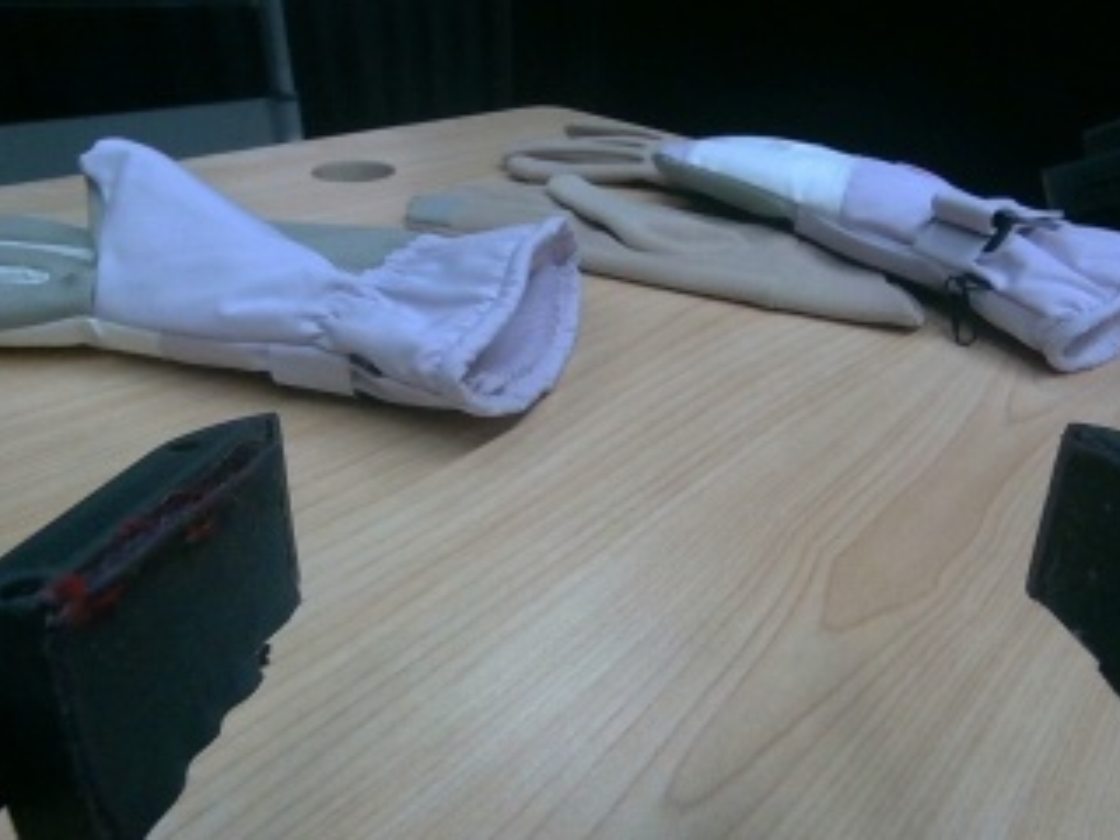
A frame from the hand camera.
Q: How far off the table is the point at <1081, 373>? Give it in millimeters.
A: 0
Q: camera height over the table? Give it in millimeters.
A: 132
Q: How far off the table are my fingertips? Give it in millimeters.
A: 64
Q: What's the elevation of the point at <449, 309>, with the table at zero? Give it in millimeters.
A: 34
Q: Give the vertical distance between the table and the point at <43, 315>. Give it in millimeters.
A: 17
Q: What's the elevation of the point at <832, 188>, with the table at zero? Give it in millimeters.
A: 38
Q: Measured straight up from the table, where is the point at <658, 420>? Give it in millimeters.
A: 0
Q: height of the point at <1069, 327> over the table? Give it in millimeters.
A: 21
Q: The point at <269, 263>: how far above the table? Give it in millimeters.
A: 37
